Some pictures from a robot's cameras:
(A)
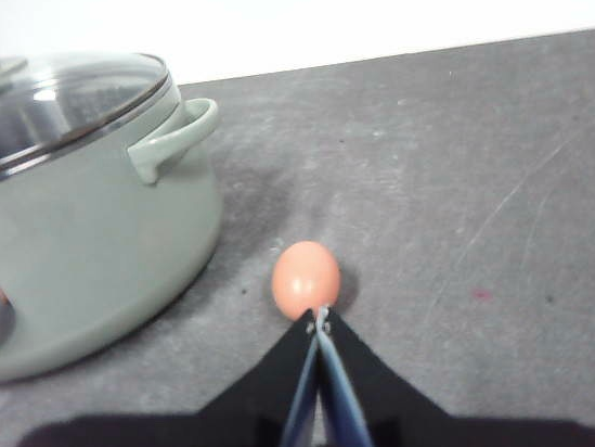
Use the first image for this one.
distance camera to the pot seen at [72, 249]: 26.9 cm.
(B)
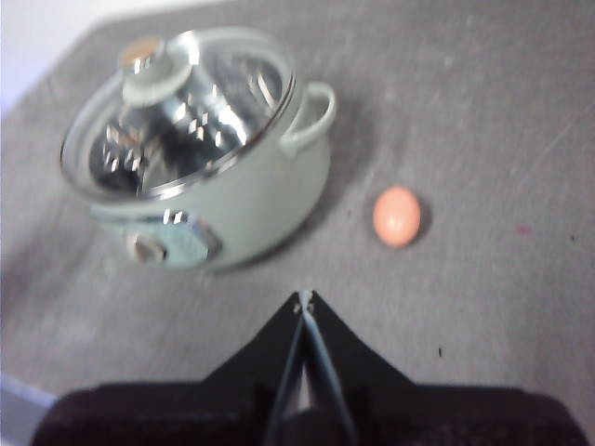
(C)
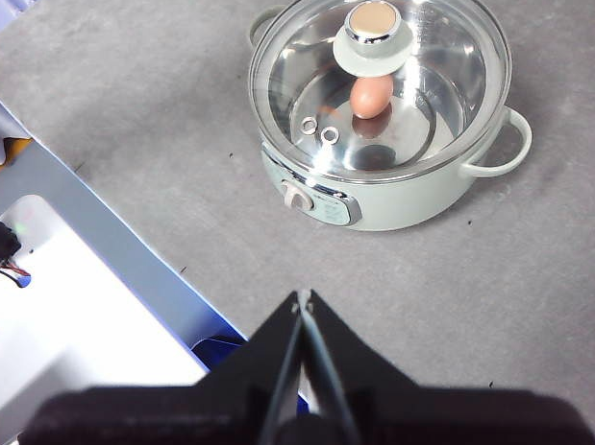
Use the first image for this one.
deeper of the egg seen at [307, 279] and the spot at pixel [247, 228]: The spot at pixel [247, 228].
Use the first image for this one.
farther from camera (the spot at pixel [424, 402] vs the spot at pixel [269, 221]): The spot at pixel [269, 221].
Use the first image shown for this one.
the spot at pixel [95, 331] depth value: 29.3 cm.
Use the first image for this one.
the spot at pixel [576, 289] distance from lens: 27.9 cm.
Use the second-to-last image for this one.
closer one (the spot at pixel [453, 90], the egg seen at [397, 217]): The egg seen at [397, 217].
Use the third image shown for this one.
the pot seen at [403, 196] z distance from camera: 38.1 cm.
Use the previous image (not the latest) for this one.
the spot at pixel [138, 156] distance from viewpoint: 47.6 cm.
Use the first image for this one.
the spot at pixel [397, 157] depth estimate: 46.7 cm.
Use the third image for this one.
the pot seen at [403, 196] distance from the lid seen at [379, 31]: 13.7 cm.
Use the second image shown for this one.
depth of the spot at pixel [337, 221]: 43.4 cm.
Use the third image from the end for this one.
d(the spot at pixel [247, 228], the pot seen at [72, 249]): 16.9 cm.
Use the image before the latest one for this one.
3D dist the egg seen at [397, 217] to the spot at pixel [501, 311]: 11.2 cm.
